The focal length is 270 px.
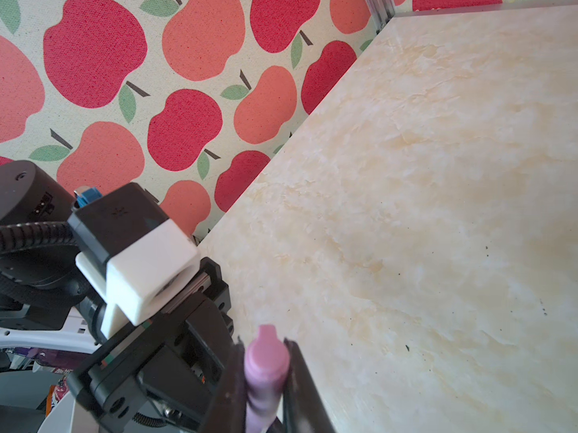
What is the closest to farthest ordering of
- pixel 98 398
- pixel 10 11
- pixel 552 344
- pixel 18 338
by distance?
pixel 98 398
pixel 552 344
pixel 18 338
pixel 10 11

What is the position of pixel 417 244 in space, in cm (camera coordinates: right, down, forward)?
(16.5, 3.3, 36.9)

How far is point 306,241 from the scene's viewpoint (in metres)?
0.476

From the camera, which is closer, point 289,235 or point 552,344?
point 552,344

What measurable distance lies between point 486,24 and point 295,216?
0.443 m

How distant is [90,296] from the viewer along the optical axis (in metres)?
0.179

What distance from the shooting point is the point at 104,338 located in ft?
0.555

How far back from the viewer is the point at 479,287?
31.3 cm

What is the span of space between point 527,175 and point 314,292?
0.293 meters

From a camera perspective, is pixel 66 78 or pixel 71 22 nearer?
pixel 71 22

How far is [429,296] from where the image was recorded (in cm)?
33.5

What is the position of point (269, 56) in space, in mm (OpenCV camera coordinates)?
(-47, -346, 598)

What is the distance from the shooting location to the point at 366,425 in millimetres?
313

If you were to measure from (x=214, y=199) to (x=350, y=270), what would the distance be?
43.0cm

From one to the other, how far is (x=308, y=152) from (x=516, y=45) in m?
0.353

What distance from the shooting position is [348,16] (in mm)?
650

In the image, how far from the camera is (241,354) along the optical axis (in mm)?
85

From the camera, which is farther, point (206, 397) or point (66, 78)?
point (66, 78)

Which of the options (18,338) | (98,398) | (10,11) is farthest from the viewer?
(10,11)

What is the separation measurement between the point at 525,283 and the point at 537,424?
0.112 meters

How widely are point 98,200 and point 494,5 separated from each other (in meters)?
0.685

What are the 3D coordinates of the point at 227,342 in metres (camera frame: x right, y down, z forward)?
(-0.037, 0.070, 0.159)

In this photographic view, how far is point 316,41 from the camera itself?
0.638 meters
